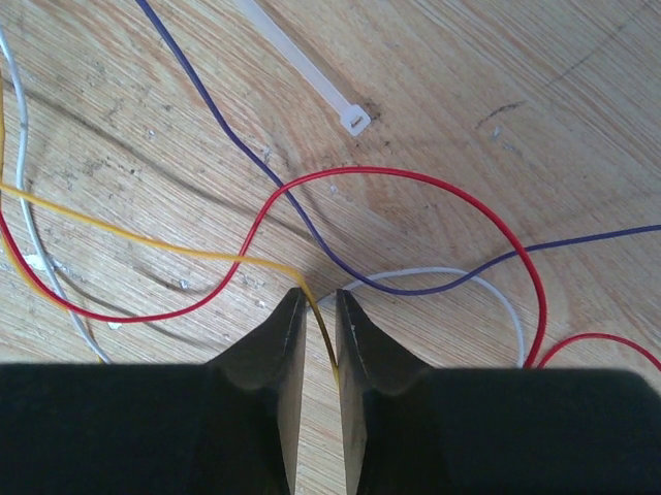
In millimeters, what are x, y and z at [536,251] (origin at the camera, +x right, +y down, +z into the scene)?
(74, 0, 148)

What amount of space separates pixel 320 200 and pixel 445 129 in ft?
0.157

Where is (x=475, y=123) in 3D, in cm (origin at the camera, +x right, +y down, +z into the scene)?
(4.7, -4.2, 13.2)

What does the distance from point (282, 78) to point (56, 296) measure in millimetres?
118

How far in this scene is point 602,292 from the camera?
0.153m

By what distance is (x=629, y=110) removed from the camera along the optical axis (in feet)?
0.427

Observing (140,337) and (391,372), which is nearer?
(391,372)

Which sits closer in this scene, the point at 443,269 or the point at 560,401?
the point at 560,401

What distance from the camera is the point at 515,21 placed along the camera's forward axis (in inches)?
4.78

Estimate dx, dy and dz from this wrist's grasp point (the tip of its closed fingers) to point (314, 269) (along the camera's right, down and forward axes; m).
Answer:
(-0.001, -0.011, 0.002)

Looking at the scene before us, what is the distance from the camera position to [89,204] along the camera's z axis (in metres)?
0.143

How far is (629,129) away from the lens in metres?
0.132

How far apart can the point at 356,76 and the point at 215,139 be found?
0.166 ft

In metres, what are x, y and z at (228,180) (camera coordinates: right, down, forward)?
(-0.036, -0.024, 0.140)

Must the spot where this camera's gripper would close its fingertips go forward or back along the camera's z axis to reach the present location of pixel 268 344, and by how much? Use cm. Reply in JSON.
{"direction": "back", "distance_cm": 5.7}

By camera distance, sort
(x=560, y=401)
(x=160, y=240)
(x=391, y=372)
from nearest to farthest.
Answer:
(x=560, y=401) → (x=391, y=372) → (x=160, y=240)

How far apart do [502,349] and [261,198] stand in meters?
0.112

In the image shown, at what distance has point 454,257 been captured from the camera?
149 mm

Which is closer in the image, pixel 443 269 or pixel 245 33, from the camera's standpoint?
pixel 245 33

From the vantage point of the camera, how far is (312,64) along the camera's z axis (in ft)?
0.413

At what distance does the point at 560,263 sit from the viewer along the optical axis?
14.9 centimetres

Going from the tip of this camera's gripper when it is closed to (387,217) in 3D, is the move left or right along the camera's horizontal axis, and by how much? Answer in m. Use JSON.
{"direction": "right", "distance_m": 0.025}

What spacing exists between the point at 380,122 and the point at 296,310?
6.7 centimetres

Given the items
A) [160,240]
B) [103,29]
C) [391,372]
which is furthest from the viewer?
[160,240]

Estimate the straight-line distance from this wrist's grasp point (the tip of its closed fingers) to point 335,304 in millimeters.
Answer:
10

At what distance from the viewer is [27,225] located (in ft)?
0.477

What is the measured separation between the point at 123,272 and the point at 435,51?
134 mm
